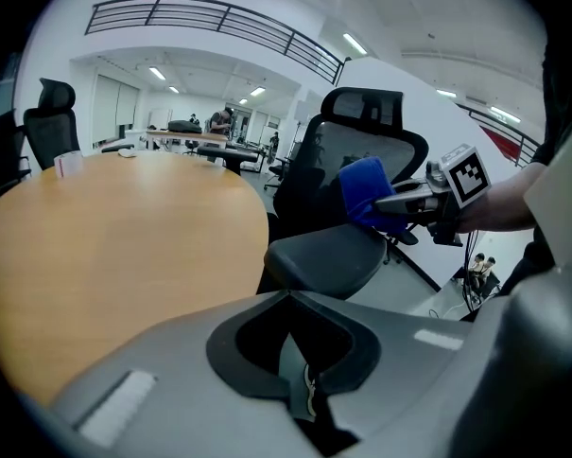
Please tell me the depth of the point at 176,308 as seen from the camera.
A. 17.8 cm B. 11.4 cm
B
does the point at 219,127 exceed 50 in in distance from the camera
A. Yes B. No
A
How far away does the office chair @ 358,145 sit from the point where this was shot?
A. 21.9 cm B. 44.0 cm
B
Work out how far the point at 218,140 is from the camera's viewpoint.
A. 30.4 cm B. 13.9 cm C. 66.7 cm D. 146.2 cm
D
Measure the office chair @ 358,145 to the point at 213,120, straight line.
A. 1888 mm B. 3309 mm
B
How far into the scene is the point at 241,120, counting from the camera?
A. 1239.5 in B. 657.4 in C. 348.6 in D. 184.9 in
D
